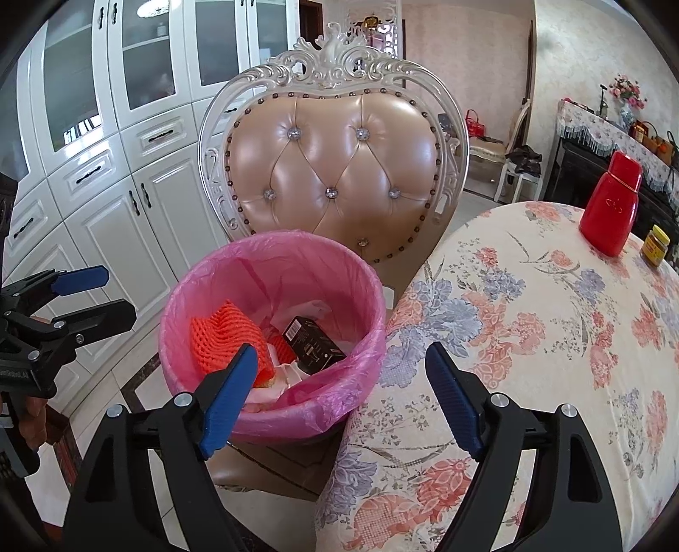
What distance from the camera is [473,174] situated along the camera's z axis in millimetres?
2644

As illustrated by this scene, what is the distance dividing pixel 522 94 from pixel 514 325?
384.9 centimetres

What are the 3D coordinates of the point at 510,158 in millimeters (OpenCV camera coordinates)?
(1528, -1108, 1814)

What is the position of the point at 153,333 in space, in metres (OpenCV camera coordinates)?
(-1.047, 0.296, 1.165)

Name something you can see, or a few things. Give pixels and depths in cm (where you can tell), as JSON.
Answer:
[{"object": "pink bag", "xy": [238, 255], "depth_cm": 32.1}, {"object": "yellow-lidded jar", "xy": [656, 246]}, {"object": "black box", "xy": [314, 344], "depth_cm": 32.8}, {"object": "orange foam net", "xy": [225, 336]}, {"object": "floral cloth", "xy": [531, 340], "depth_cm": 24.3}, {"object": "tufted beige chair", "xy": [335, 170], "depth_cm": 44.7}]

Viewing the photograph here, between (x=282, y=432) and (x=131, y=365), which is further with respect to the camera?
(x=131, y=365)

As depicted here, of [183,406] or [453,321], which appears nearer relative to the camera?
[183,406]

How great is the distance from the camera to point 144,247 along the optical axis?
99.0cm

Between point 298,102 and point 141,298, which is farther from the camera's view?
point 141,298

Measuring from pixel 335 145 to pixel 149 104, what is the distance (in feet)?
3.29

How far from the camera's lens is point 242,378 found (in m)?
0.09

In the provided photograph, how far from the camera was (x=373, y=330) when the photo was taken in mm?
215

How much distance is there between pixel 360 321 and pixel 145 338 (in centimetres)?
140.9

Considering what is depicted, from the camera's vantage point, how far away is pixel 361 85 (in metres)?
0.40

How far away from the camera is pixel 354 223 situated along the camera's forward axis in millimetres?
508

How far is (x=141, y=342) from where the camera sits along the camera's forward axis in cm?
111.4

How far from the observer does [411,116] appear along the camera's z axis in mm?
405

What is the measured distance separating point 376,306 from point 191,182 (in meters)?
1.27
